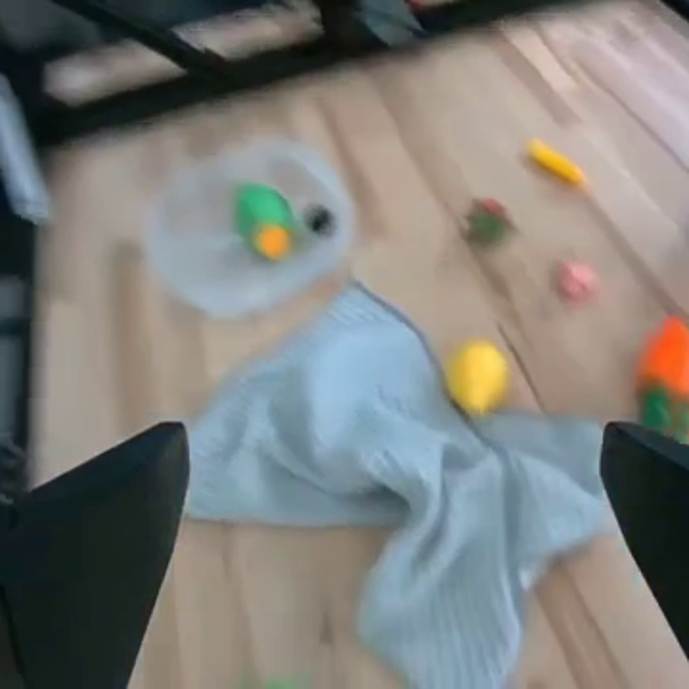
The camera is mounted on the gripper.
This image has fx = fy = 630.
Does the toy at (670, 366) lie on the left-hand or right-hand side of the gripper?
(A) left
(B) right
=> B
How far does the arm still need to advance before the fingertips are even with the toy at (670, 366)?
(A) 17.2cm
(B) 27.3cm
(C) 43.3cm
=> B
